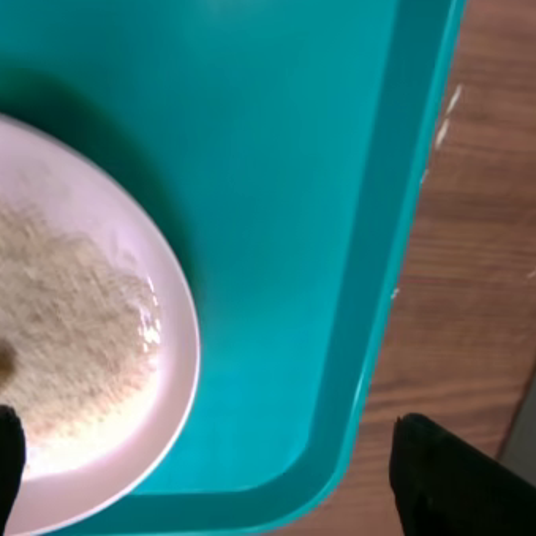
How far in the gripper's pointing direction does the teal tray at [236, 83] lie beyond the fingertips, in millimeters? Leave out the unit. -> 115
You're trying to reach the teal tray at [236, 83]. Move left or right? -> right
